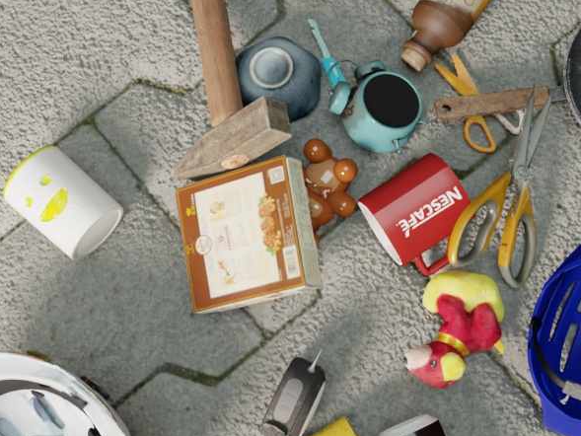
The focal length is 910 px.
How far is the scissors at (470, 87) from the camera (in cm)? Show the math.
Edge pixels: (449, 55), (517, 134)
Actual size across the line of sight ≈ 12.1 cm
Size in the image = √((517 − 449)² + (134 − 55)²) = 104 px
Distance = focal length × actual size ÷ size in the image = 910 × 12.1 ÷ 104 = 105.9 cm
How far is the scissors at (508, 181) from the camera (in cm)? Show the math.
Edge pixels: (547, 87), (507, 285)
Actual size across the line of sight ≈ 21.8 cm
Size in the image = √((547 − 507)² + (285 − 87)²) = 202 px
Distance = focal length × actual size ÷ size in the image = 910 × 21.8 ÷ 202 = 98.2 cm
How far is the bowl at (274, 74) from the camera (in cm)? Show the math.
Edge pixels: (236, 70), (321, 70)
Actual size across the line of sight ≈ 9.8 cm
Size in the image = 321 − 236 = 85 px
Distance = focal length × actual size ÷ size in the image = 910 × 9.8 ÷ 85 = 104.9 cm
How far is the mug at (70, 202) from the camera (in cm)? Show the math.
Edge pixels: (18, 164), (104, 242)
Actual size across the line of sight ≈ 12.8 cm
Size in the image = √((104 − 18)² + (242 − 164)²) = 116 px
Distance = focal length × actual size ÷ size in the image = 910 × 12.8 ÷ 116 = 100.4 cm
